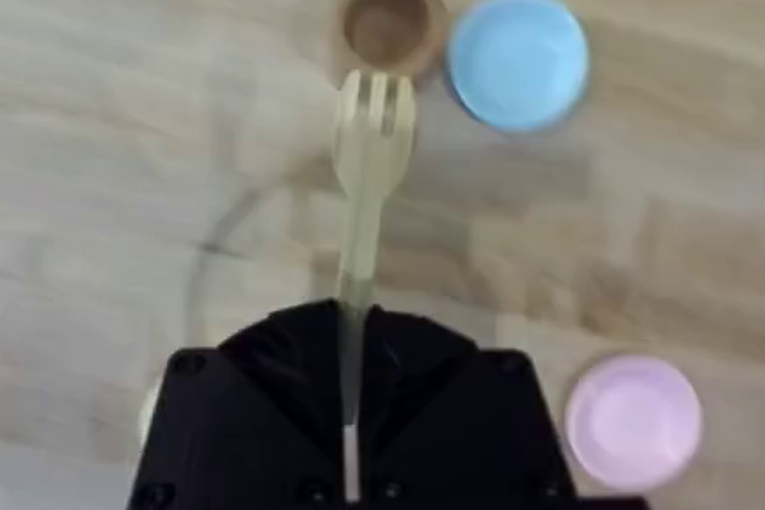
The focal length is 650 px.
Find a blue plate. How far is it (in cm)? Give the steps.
Location: (517, 50)
Edge pixels: (449, 60), (588, 60)
Apparent size = 588 - 449 = 139 px
Actual size ≈ 7.9 cm
Depth = focal length * actual size / apparent size = 650 * 7.9 / 139 = 36.9 cm
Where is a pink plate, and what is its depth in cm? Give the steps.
Location: (634, 418)
Edge pixels: (567, 423), (701, 423)
Apparent size = 701 - 567 = 134 px
Actual size ≈ 8.1 cm
Depth = focal length * actual size / apparent size = 650 * 8.1 / 134 = 39.3 cm
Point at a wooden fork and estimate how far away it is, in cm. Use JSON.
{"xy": [375, 98], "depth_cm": 19.4}
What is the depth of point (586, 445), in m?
0.382
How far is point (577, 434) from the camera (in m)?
0.381
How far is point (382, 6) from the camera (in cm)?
34.7
